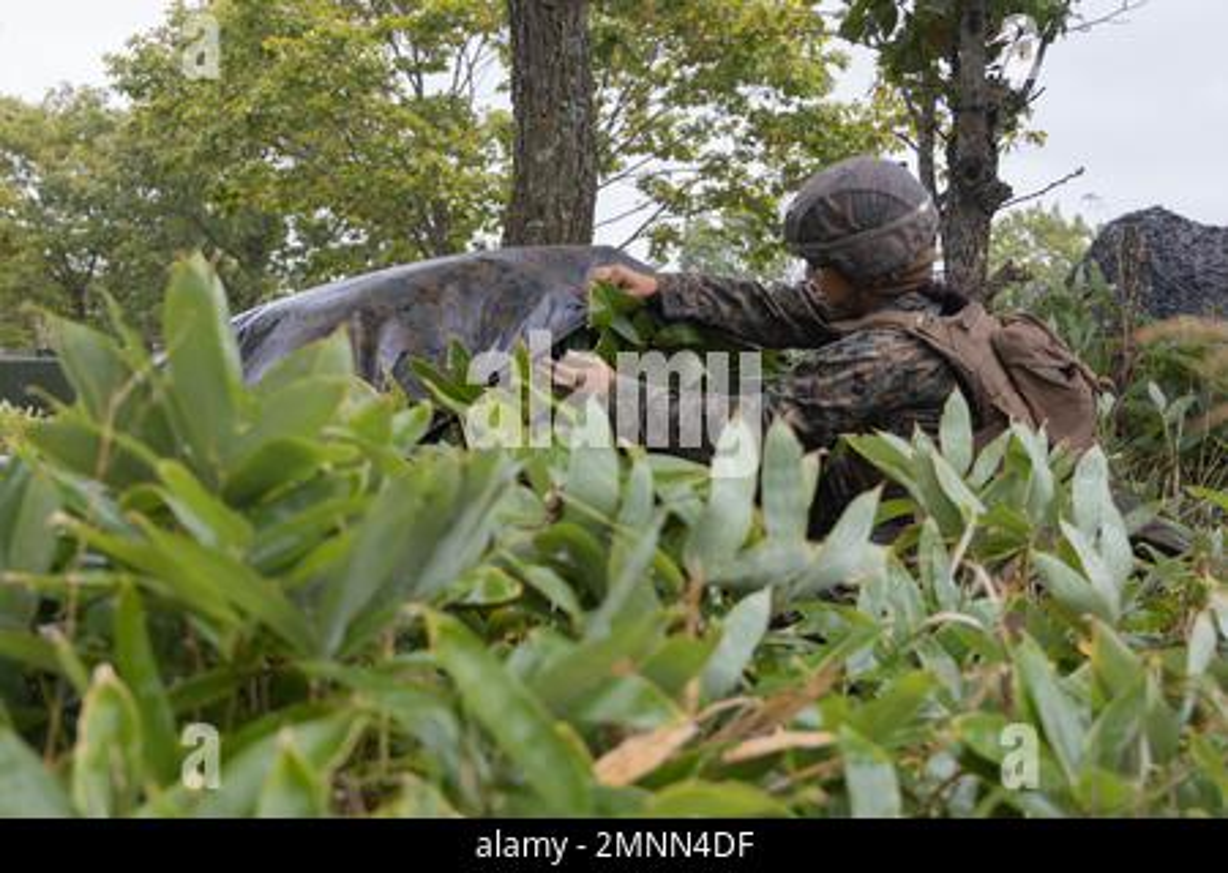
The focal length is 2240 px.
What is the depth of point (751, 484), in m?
2.42
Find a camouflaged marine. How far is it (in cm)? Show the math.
Position in the image: (880, 328)
Opposite edges: (596, 274), (1092, 416)
Size in pixels = sqrt((1092 - 596)^2 + (416 - 274)^2) = 516 px
Physical size ≈ 92.4 cm
Distance = focal length * physical size / size in pixels = 2240 * 92.4 / 516 = 401.1 cm
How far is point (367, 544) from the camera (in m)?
2.15
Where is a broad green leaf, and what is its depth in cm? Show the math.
Position in the image: (200, 364)
Opposite edges: (192, 257), (211, 467)
Size in pixels = sqrt((211 - 192)^2 + (467 - 257)^2) = 211 px
Physical size ≈ 20.8 cm
Distance = focal length * physical size / size in pixels = 2240 * 20.8 / 211 = 220.8 cm
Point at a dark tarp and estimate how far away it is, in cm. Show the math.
Position in the image: (432, 306)
Opposite edges: (241, 345), (645, 268)
Size in pixels = sqrt((645 - 241)^2 + (345 - 268)^2) = 411 px
Physical size ≈ 79.8 cm
Distance = focal length * physical size / size in pixels = 2240 * 79.8 / 411 = 434.9 cm
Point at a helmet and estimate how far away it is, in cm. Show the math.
Position in the image: (863, 219)
Opposite edges: (787, 219), (937, 222)
Size in pixels = sqrt((937 - 787)^2 + (222 - 219)^2) = 150 px
Physical size ≈ 27.1 cm
Distance = focal length * physical size / size in pixels = 2240 * 27.1 / 150 = 404.7 cm
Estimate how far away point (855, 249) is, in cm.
403.6
